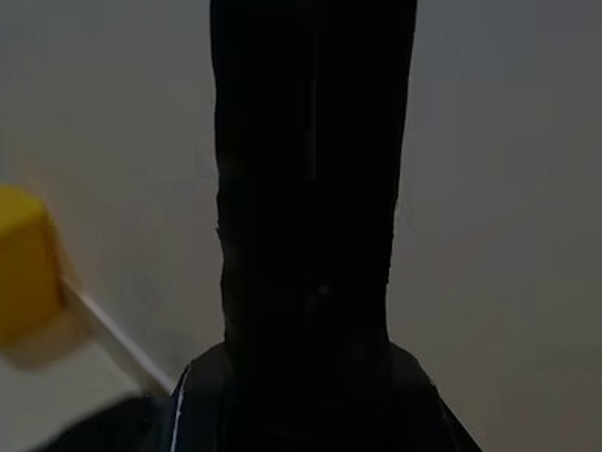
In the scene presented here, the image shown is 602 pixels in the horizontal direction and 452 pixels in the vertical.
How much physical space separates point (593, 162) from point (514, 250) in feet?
0.273

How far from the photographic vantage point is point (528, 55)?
0.380 meters

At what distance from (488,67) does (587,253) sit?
0.426 feet

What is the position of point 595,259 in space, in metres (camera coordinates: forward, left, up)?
(0.393, -0.178, -0.021)

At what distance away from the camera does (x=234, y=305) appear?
0.069 meters

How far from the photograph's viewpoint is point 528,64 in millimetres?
382

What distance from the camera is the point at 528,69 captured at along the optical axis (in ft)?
1.256

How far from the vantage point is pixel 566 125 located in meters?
0.378

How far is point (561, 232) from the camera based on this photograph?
1.323ft

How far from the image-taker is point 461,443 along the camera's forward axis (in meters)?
0.073

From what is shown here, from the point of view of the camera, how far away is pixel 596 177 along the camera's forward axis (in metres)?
0.376

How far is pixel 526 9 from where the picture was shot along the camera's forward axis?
37.2cm

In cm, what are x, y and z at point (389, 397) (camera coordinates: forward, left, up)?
(7.6, -1.1, -2.1)

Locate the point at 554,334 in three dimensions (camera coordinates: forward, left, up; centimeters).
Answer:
(43.2, -17.0, -7.4)
